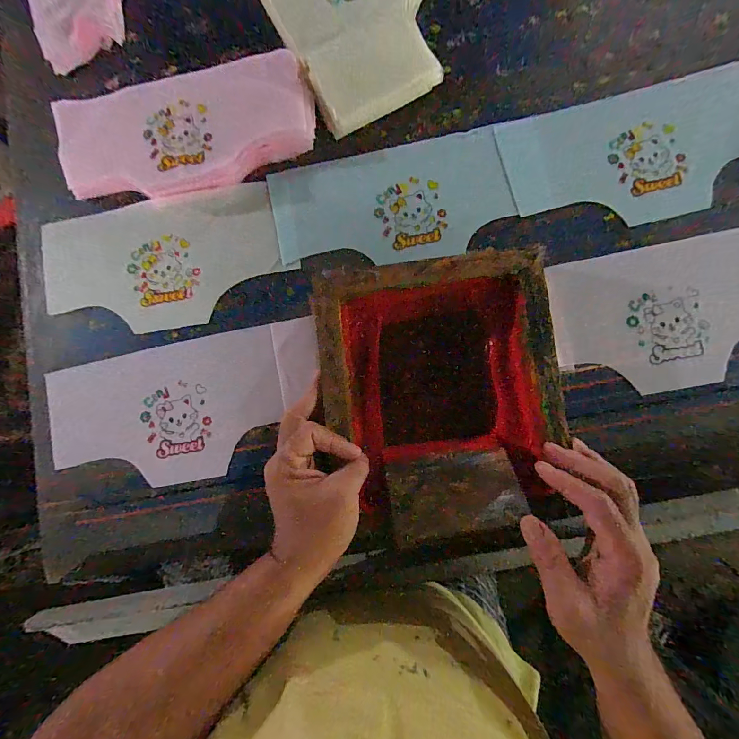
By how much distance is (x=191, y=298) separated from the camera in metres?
0.424

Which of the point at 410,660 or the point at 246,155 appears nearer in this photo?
the point at 410,660

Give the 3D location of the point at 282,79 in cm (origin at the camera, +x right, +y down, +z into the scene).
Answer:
(-10.2, -34.1, 44.0)

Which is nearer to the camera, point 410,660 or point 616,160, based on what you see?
point 410,660

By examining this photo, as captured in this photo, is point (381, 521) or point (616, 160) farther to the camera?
point (616, 160)

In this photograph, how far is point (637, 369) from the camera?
380 mm

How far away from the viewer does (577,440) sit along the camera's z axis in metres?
0.337

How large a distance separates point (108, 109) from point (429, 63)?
1.254ft

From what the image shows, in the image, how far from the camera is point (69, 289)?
1.469 feet

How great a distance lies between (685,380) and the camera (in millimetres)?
376

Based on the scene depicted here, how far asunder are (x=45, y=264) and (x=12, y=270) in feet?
0.140

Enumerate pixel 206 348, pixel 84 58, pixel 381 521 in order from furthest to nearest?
pixel 84 58
pixel 206 348
pixel 381 521

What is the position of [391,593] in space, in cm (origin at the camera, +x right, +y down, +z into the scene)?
(2.2, 22.0, 34.4)

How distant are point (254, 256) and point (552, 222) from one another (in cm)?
34.1

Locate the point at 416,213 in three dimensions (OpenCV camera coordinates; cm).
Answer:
(5.5, -17.9, 42.1)

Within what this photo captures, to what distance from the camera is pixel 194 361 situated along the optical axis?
411 millimetres

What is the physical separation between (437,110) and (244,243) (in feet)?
0.914

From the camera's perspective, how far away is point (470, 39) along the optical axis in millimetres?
452

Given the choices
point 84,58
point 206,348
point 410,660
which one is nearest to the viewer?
point 410,660

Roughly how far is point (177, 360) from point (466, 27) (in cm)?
53.2

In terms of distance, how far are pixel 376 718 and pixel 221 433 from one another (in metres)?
0.290

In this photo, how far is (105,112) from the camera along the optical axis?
442 millimetres

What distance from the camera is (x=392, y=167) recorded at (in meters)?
0.433
